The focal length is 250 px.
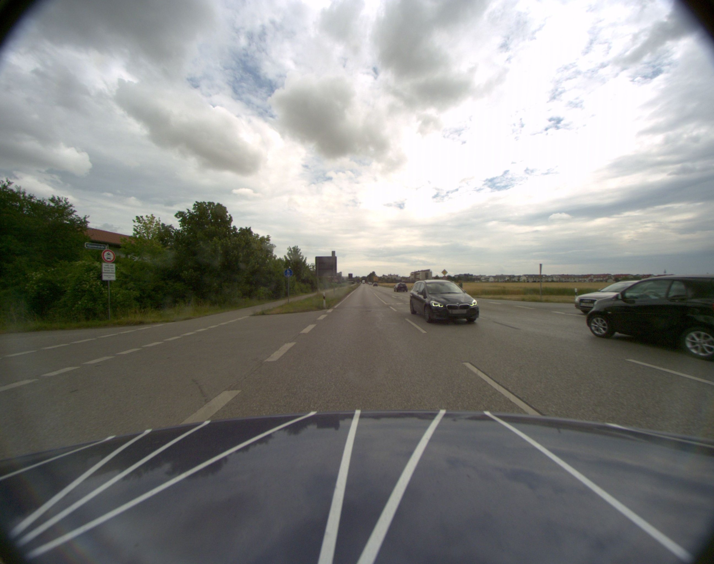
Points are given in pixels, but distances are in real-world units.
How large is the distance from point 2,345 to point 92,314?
340cm

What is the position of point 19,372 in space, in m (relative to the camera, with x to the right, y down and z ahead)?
(-7.08, 1.83, 5.25)

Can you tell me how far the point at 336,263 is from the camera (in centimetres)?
3040

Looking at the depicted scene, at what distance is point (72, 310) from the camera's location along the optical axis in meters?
10.8

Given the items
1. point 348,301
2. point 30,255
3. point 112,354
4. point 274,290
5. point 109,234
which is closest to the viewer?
point 112,354

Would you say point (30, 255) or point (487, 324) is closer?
point (487, 324)

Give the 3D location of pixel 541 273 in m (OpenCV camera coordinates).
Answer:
(13.61, -0.86, 18.62)

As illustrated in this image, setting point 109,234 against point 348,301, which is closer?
point 348,301

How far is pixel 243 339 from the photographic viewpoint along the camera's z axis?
7978 millimetres

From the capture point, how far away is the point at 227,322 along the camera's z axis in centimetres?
1163

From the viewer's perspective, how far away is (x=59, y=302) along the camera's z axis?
1139 cm

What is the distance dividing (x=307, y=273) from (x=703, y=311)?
147 ft

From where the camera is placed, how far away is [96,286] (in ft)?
35.5

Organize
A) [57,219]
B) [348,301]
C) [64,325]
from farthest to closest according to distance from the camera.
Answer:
1. [348,301]
2. [57,219]
3. [64,325]

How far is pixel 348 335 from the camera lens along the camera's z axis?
8022 millimetres

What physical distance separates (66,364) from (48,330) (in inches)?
258

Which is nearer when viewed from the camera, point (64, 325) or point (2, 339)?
point (2, 339)

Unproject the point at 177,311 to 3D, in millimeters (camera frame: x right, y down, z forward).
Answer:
(-10584, 1566, 14687)

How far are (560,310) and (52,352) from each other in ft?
66.2

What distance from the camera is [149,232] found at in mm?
27091

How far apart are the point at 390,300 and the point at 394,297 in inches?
120

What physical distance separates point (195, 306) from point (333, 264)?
15.8 meters

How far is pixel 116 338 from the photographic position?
873cm
